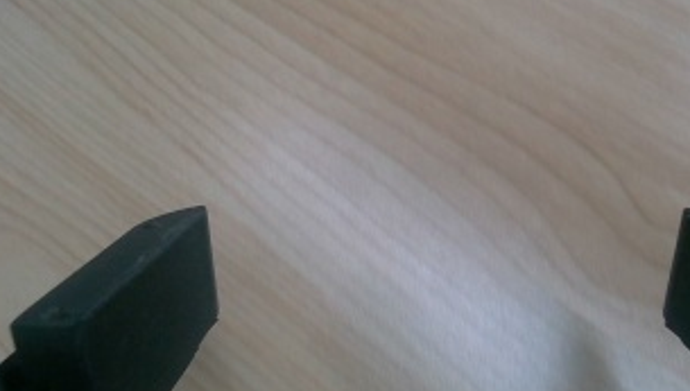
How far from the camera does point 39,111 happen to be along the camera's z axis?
173 mm

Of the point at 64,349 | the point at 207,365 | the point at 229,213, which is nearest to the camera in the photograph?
the point at 64,349

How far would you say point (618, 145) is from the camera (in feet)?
0.459

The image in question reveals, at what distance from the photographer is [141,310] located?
0.232 feet

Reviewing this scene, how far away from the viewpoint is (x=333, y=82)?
165 mm

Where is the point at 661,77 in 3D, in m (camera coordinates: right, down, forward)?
(0.104, -0.039, 0.151)

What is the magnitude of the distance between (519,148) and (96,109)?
0.137 metres

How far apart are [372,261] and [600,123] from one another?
0.272 feet

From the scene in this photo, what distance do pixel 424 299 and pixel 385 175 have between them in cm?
3.9

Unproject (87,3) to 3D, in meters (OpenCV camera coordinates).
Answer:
(-0.098, -0.074, 0.199)

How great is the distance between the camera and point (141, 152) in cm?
16.0

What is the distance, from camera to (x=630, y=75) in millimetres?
152

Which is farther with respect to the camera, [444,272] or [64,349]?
[444,272]

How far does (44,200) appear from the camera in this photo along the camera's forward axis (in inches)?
6.12

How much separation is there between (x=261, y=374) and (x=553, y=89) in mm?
121

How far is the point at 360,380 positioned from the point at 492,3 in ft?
0.454

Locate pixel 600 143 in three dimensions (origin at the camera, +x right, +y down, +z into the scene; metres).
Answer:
(0.077, -0.016, 0.141)

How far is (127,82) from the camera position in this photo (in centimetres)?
17.5

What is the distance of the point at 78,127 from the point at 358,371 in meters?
0.121

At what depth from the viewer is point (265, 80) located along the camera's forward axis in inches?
6.64

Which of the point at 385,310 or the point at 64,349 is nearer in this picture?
the point at 64,349

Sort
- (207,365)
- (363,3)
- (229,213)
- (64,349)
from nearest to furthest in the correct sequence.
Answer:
(64,349)
(207,365)
(229,213)
(363,3)

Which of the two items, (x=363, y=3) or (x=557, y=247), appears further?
(x=363, y=3)
